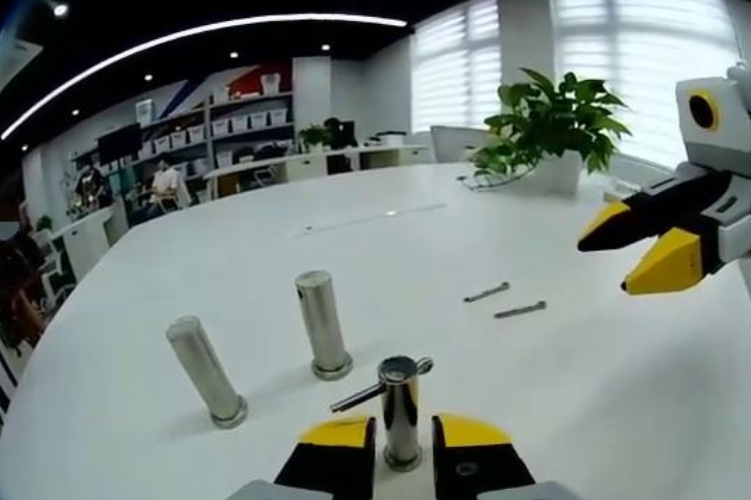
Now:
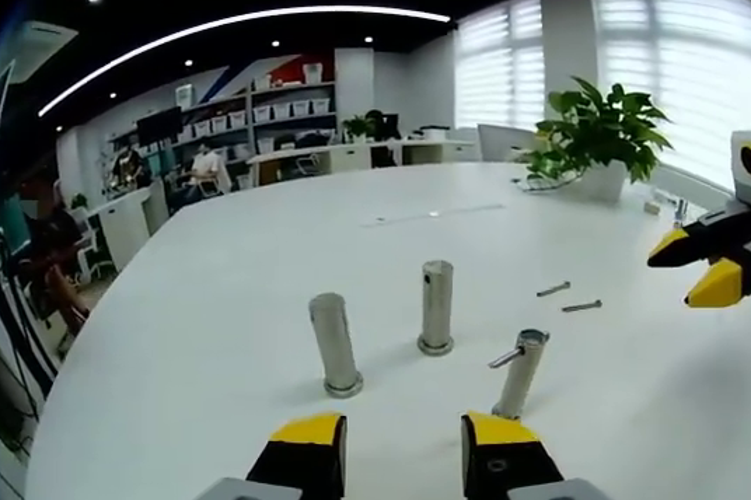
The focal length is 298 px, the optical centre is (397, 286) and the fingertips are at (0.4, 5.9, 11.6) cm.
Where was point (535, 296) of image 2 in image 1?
[463, 302]
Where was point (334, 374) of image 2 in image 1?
[215, 406]
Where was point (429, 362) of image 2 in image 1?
[324, 386]
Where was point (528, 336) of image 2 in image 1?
[390, 370]
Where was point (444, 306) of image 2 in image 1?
[330, 323]
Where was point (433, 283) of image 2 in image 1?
[309, 299]
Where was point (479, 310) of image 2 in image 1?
[401, 319]
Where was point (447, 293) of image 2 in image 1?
[330, 308]
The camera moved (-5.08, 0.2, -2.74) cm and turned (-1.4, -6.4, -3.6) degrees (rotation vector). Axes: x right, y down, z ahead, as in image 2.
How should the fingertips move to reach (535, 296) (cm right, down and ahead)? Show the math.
In image 1: (463, 302)
Lens distortion: too large to triangulate
Depth by eye ≈ 26.8 cm
Right of the camera ≈ 13.5 cm
Down from the camera ≈ 1.0 cm
From the fingertips = (right, down, depth) - fingertips = (13.5, 1.0, 26.8) - (0.4, 5.9, 11.6) = (13.1, -4.9, 15.2) cm
If I closed now, would that point be between the fingertips? no
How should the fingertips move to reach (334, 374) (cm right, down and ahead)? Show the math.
In image 1: (215, 406)
Lens distortion: too large to triangulate
Depth by eye ≈ 16.9 cm
Right of the camera ≈ -3.8 cm
Down from the camera ≈ 5.3 cm
From the fingertips = (right, down, depth) - fingertips = (-3.8, 5.3, 16.9) - (0.4, 5.9, 11.6) = (-4.2, -0.6, 5.3) cm
If I closed now, would that point be between the fingertips? no
